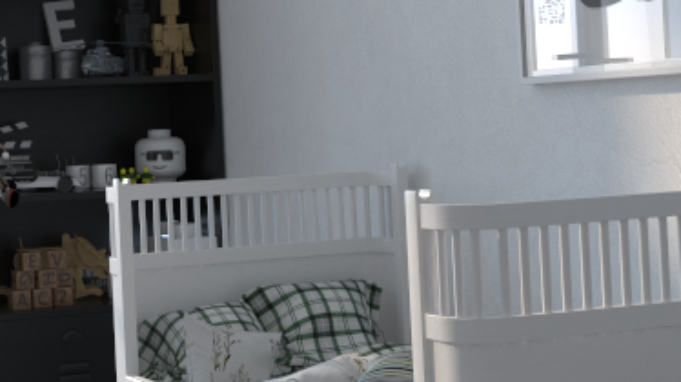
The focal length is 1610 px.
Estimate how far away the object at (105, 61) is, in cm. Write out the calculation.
Opposite edges: (52, 60), (145, 57)
True size ≈ 25.7 cm
Size in the image = sqrt((145 - 52)^2 + (60 - 57)^2) = 93 px
Depth = focal length * true size / size in the image = 1610 * 25.7 / 93 = 444.9 cm
